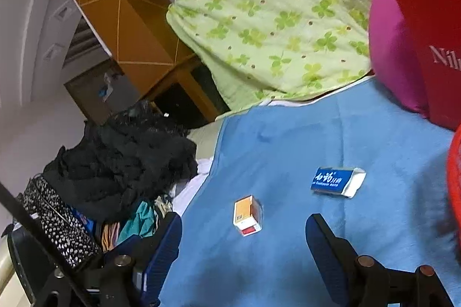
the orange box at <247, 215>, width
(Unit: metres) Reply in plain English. Side to side, the width of the orange box at <247, 215> is about 0.062 m.
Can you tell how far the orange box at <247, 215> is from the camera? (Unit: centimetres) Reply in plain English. The orange box at <247, 215> lies at roughly 46.4 cm from the camera.
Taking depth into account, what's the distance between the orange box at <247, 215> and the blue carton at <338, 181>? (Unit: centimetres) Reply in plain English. Taking depth into account, the orange box at <247, 215> and the blue carton at <338, 181> are 19.7 cm apart.
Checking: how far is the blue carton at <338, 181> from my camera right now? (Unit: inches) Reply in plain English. Along the camera's viewing axis, the blue carton at <338, 181> is 15.0 in out.
